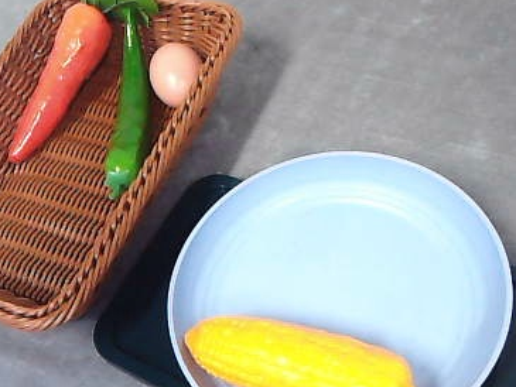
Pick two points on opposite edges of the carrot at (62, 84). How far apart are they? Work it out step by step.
Actual span: about 12.3 cm
Edges: (34, 150), (95, 8)
Apparent span = sqrt((95 - 34)^2 + (150 - 8)^2) = 155 px
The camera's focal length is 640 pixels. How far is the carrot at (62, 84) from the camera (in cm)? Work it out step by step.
Distance from the camera = focal length * actual span / apparent span = 640 * 12.3 / 155 = 50.8 cm
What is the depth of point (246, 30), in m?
0.56
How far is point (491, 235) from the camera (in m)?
0.36
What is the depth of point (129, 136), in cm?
46.3
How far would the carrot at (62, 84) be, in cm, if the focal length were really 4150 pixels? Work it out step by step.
Distance from the camera = focal length * actual span / apparent span = 4150 * 12.3 / 155 = 329.3 cm
